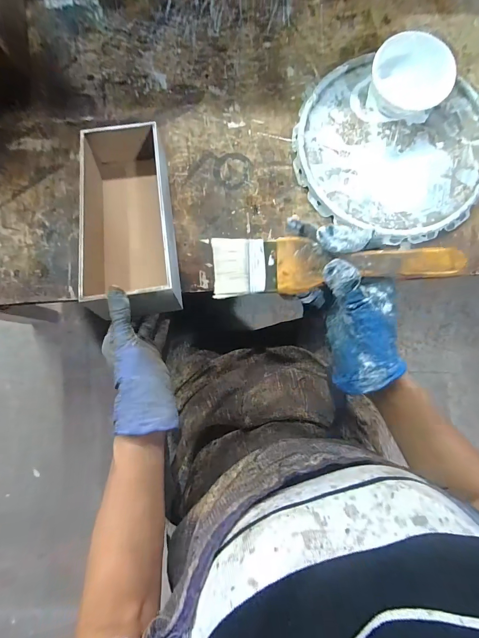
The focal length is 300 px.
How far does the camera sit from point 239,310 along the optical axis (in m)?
1.039

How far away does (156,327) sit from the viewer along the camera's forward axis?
40.2 cm

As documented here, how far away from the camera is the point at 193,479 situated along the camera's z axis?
1.248 ft

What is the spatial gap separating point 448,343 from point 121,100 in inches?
45.98

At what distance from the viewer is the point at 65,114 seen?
0.489 meters

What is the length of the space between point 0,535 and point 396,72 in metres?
1.607

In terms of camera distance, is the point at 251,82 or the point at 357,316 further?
the point at 251,82

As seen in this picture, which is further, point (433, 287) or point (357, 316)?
point (433, 287)

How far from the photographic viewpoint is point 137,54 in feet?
1.656

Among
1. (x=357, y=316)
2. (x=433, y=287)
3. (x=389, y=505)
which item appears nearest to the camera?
(x=389, y=505)

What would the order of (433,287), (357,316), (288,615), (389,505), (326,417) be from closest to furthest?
(288,615) → (389,505) → (357,316) → (326,417) → (433,287)

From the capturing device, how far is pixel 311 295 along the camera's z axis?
0.932 feet

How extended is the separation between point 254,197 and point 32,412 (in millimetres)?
1050

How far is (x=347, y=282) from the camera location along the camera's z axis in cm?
25.5

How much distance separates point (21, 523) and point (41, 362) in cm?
54.2

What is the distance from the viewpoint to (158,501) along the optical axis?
292 millimetres

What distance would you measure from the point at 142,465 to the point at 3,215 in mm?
444

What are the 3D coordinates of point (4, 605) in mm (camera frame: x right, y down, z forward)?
(-796, 967, 1028)

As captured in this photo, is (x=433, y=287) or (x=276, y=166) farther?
(x=433, y=287)

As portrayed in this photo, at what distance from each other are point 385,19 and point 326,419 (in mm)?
656

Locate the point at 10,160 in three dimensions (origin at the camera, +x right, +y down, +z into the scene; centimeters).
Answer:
(-36.2, -25.0, 48.0)

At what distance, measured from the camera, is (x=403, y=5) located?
509 mm

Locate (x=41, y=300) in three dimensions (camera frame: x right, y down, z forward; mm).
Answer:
(-296, -28, 455)
